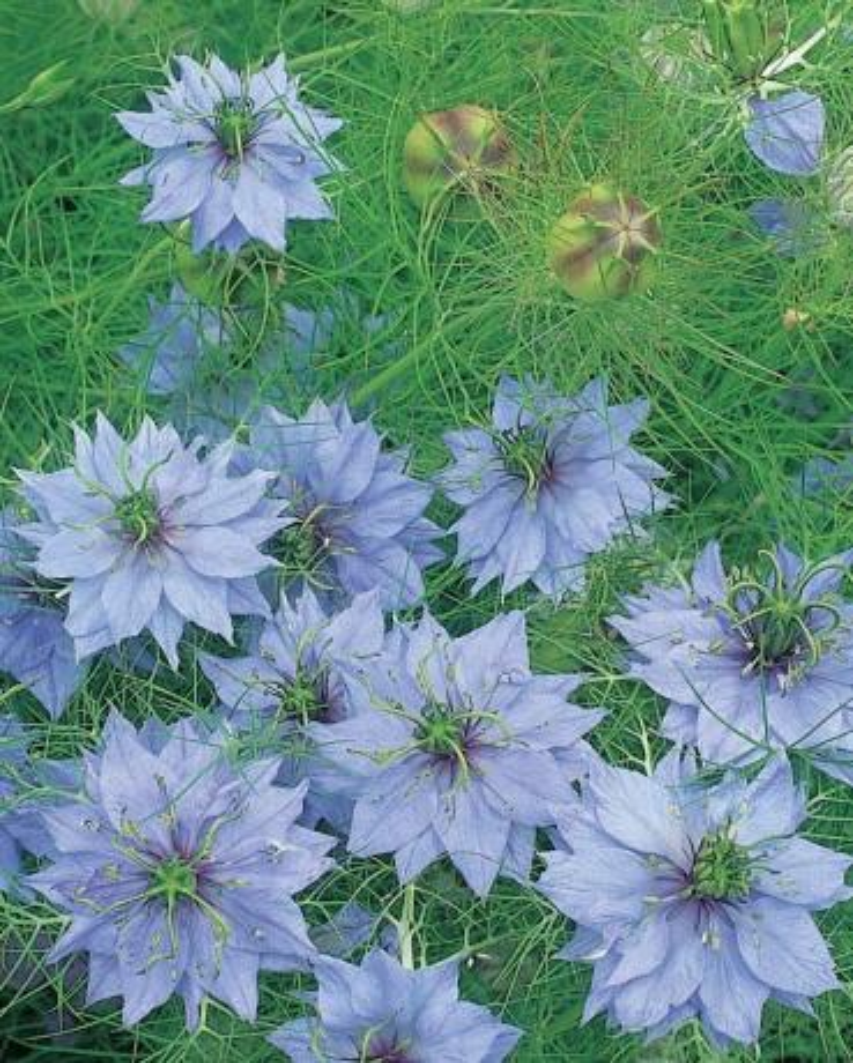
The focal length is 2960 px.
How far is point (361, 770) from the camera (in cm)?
41.3
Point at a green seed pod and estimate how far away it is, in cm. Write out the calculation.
Position in the image: (604, 246)
Edges: (569, 294), (639, 199)
Size in the image = sqrt((639 - 569)**2 + (294 - 199)**2) = 118 px
Actual size ~ 1.7 cm
Distance = focal length * actual size / size in the image = 2960 * 1.7 / 118 = 42.6 cm
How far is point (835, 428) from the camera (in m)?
0.50
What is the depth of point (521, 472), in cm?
46.0
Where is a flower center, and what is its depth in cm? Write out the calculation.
Position in the image: (782, 620)
Edges: (733, 569), (819, 659)
Size in the image = sqrt((819 - 733)**2 + (659 - 569)**2) = 124 px
Actual size ~ 1.8 cm
Distance = focal length * actual size / size in the image = 2960 * 1.8 / 124 = 43.0 cm
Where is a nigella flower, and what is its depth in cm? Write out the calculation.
Position in the image: (179, 872)
Edges: (121, 717), (243, 1017)
Size in the image = sqrt((243 - 121)**2 + (1017 - 717)**2) = 324 px
Actual size ~ 4.5 cm
Distance = focal length * actual size / size in the image = 2960 * 4.5 / 324 = 41.1 cm
